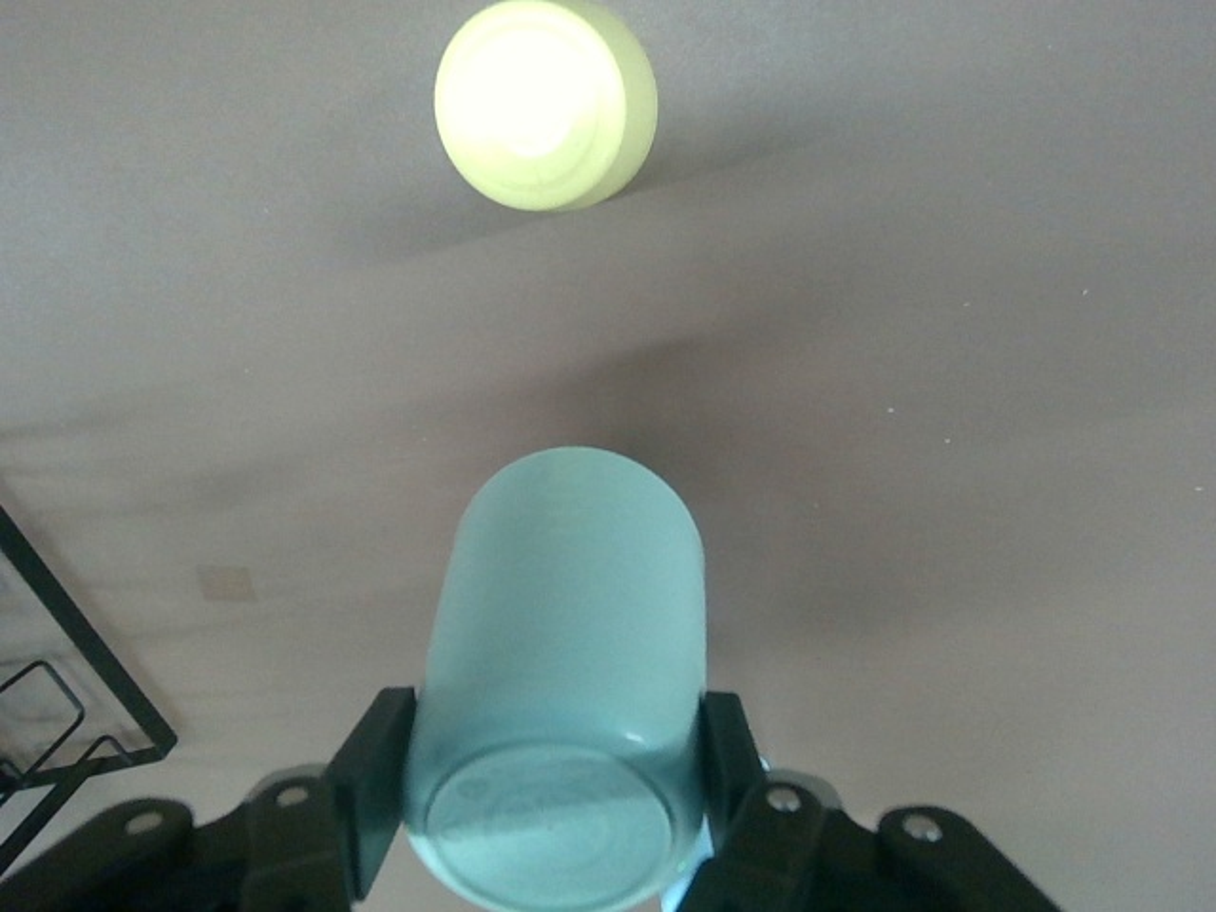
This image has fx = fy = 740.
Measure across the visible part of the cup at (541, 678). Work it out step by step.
Real size ≈ 5.6 cm
Edge pixels: (424, 676), (703, 683)
Size in the image = √((703 - 424)² + (683 - 676)²) = 279 px
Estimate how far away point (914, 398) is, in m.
0.33
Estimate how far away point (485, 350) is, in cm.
33.2
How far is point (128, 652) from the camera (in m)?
0.42
